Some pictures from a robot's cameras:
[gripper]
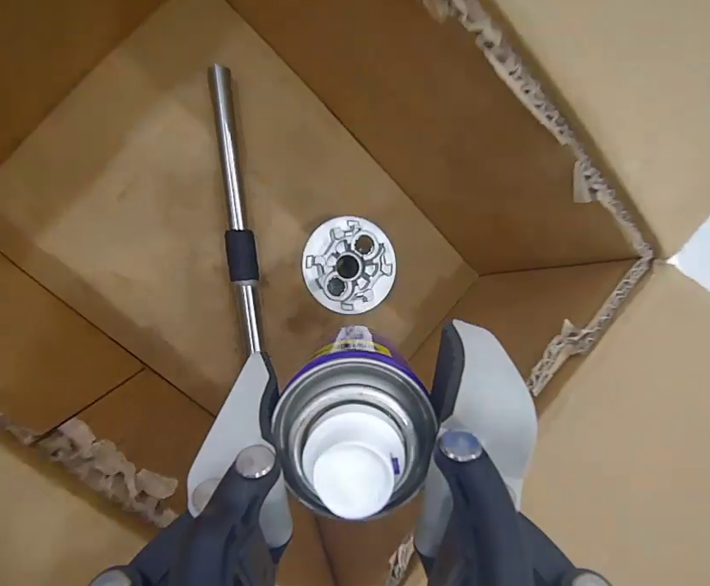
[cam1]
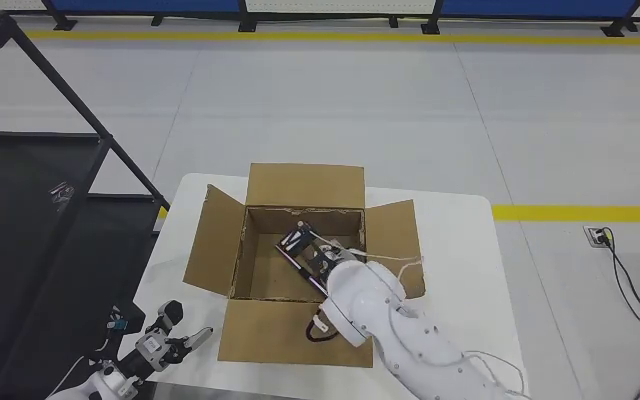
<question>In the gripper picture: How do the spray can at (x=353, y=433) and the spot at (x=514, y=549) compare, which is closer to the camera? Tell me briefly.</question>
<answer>The spot at (x=514, y=549) is nearer.</answer>
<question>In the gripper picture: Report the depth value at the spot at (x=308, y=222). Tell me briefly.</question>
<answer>Its depth is about 0.307 m.</answer>
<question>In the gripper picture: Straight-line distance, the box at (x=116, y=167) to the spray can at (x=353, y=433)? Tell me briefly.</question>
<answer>About 0.266 m, straight-line.</answer>
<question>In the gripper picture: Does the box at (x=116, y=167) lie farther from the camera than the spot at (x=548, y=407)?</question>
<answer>yes</answer>
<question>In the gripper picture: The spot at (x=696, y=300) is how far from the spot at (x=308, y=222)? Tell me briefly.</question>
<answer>They're about 0.239 m apart.</answer>
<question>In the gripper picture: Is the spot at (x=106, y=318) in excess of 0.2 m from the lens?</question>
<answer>yes</answer>
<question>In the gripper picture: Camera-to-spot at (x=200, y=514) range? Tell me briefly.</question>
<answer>Estimated at 0.078 m.</answer>
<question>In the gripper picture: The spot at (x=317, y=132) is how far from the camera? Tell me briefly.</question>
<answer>Around 0.307 m.</answer>
